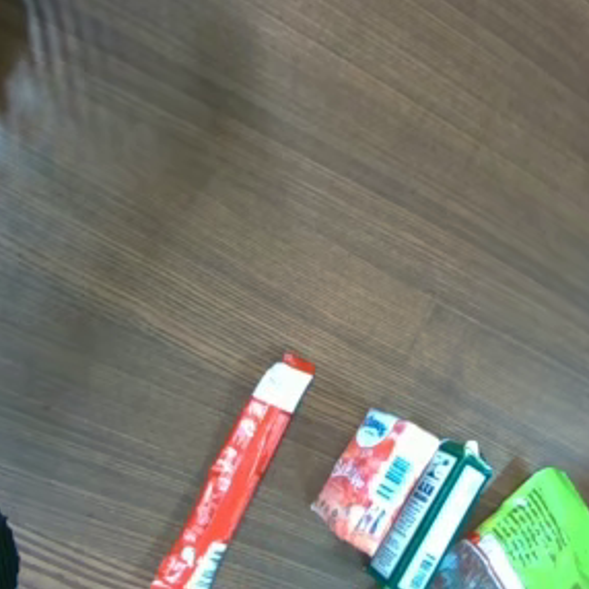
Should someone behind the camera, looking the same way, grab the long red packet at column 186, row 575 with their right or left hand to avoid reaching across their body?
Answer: left
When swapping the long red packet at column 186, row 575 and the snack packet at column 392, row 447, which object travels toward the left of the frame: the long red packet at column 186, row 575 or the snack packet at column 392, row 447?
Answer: the snack packet
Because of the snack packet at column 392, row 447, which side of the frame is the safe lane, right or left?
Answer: left
